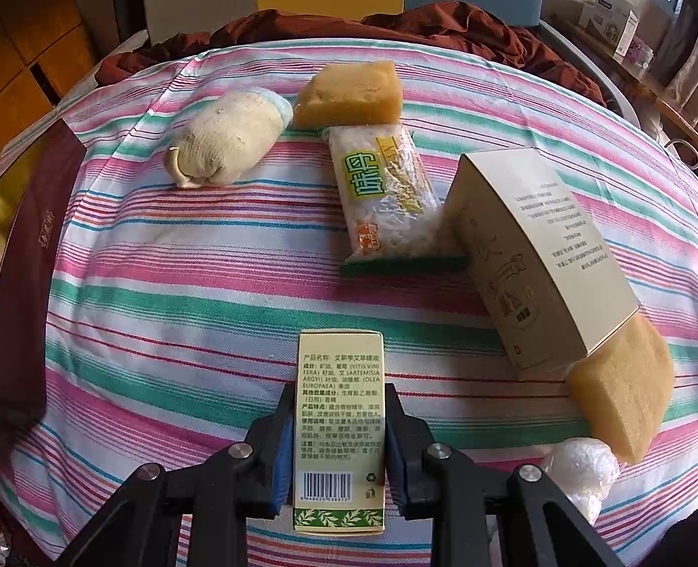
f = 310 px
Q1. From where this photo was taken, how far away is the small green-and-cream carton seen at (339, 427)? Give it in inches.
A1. Estimated at 3.6 in.

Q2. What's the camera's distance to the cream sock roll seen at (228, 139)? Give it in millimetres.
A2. That's 142 mm.

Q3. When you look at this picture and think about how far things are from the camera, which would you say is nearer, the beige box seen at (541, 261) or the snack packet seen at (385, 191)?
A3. Going with the beige box.

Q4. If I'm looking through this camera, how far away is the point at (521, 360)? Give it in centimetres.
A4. Roughly 12.2 cm from the viewpoint.

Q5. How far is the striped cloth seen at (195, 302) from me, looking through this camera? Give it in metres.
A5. It's about 0.140 m away.

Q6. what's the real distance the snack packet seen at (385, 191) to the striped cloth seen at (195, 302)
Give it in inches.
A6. Looks like 4.3 in.

